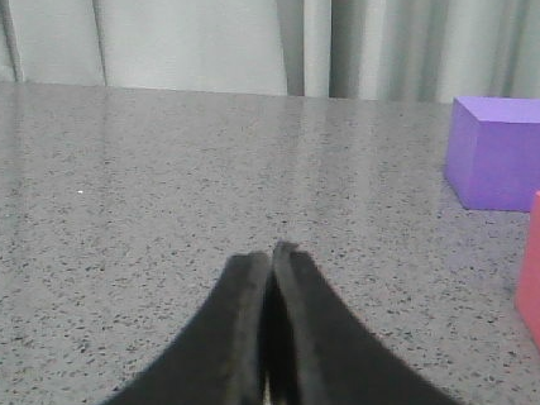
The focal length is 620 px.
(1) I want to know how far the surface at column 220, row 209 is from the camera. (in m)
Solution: 0.387 m
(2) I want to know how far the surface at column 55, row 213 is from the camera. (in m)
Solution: 0.375 m
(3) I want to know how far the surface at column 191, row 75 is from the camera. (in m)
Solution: 0.652 m
